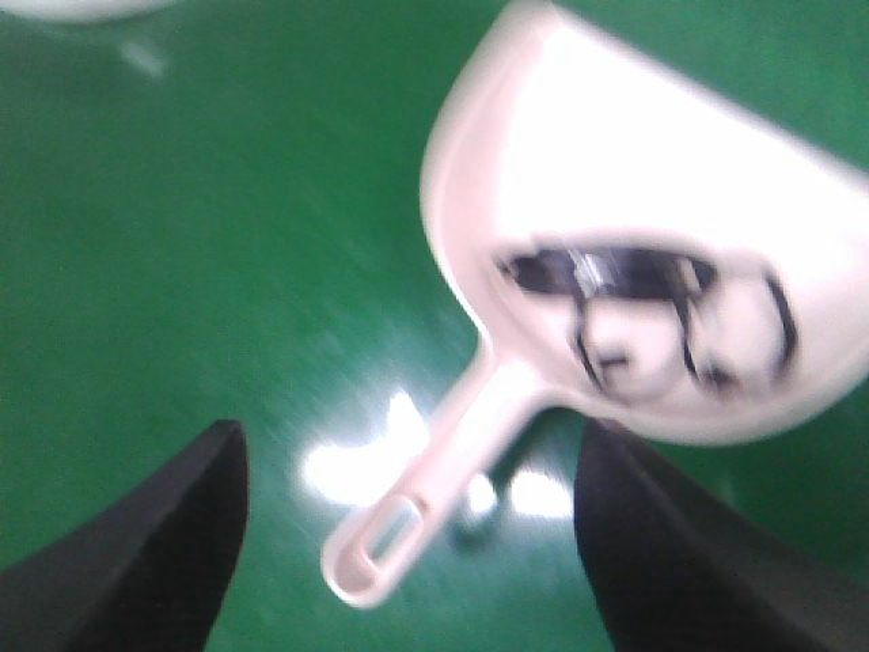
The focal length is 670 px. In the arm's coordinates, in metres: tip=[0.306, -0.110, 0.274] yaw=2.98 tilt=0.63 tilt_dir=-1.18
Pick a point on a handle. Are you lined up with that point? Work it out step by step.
Handle: pixel (375, 546)
Spot straight below the gripper: (573, 421)
Gap right in the image ≈ -0.077 m
Gap up in the image ≈ -0.052 m
Image right, in the arm's axes = (cos(yaw), sin(yaw)) = (cos(2.98), sin(2.98)) = (-0.987, 0.161)
Image up, in the arm's axes = (-sin(yaw), cos(yaw)) = (-0.161, -0.987)
Move = gap right × image right + gap up × image up = -0.077 × (-0.987, 0.161) + (-0.052) × (-0.161, -0.987) = (0.084, 0.039) m
Target = tip + move = (0.306, -0.110) + (0.084, 0.039) = (0.390, -0.071) m
Distance to move = √(0.084² + 0.039²) = 0.093 m
Lined up (within 0.02 m)? 0.093 ≥ 0.02, so no
